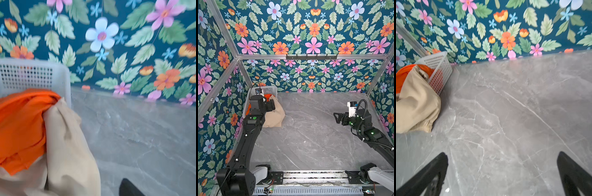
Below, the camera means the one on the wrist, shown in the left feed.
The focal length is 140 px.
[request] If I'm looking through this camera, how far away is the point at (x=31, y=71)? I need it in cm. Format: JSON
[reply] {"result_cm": 41.3}
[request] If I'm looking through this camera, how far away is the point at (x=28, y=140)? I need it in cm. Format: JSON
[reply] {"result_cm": 21.6}
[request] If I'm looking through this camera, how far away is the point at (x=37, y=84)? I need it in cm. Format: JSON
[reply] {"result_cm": 44.2}
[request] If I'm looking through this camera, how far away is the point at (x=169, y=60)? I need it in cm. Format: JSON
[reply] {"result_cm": 51.2}
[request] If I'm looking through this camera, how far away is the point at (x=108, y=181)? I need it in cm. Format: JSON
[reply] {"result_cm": 36.7}
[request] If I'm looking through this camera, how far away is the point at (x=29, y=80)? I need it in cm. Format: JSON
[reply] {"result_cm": 42.6}
